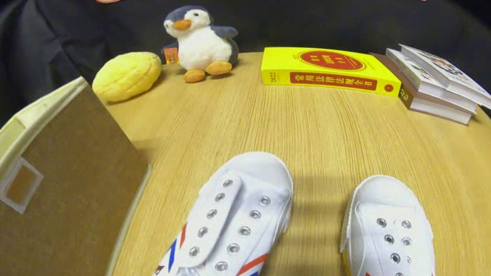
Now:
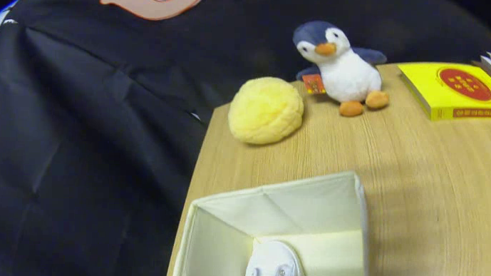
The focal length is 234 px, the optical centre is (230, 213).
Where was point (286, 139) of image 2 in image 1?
[132, 99]
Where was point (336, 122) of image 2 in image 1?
[177, 87]
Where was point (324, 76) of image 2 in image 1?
[179, 48]
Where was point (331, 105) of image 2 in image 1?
[183, 76]
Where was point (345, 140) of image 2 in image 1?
[172, 99]
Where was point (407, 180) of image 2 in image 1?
[204, 126]
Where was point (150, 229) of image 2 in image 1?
hidden
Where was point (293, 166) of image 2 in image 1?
[122, 119]
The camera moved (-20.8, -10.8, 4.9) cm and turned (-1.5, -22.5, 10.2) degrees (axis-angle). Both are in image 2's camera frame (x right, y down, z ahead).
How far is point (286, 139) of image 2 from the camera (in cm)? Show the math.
In image 1: (132, 99)
Lens distortion: too large to triangulate
Depth by eye ≈ 45.9 cm
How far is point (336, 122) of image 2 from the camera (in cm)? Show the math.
In image 1: (177, 87)
Lens distortion: too large to triangulate
Depth by eye ≈ 39.7 cm
